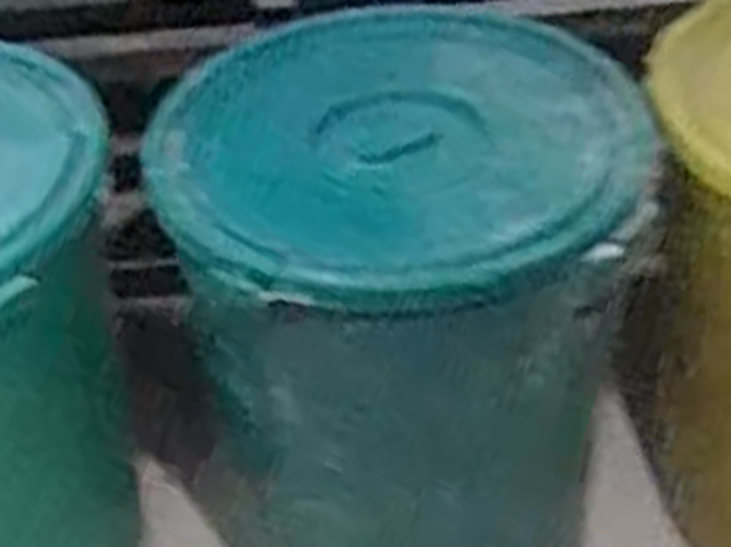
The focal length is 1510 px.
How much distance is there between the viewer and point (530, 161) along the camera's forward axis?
1.251 meters

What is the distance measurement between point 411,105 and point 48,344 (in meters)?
0.505

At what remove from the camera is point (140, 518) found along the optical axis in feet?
5.161

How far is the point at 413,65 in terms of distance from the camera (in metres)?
1.387

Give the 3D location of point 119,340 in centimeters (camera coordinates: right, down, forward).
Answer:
(-26.0, 7.0, 158.9)

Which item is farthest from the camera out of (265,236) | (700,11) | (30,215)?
(700,11)

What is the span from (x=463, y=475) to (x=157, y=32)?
0.541 m

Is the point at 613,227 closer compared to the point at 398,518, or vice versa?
the point at 613,227

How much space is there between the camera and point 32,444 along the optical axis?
1.585m

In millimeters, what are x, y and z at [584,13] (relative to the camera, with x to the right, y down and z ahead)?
(222, -264, 1554)

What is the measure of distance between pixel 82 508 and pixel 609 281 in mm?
670

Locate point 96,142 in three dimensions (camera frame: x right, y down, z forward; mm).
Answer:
(-237, -116, 1329)

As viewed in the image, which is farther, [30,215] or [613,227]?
[30,215]

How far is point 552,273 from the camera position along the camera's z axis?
46.89 inches

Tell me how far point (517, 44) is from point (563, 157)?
19.2 centimetres

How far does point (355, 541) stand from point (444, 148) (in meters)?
0.386

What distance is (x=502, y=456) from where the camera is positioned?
1.328m

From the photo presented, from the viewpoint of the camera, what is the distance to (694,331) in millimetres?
1413

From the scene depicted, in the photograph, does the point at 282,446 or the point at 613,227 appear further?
the point at 282,446

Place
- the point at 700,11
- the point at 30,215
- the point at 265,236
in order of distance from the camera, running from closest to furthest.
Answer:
1. the point at 265,236
2. the point at 30,215
3. the point at 700,11

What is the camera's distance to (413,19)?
56.04 inches

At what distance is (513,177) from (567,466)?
266mm

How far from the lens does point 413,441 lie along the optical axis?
131.1cm
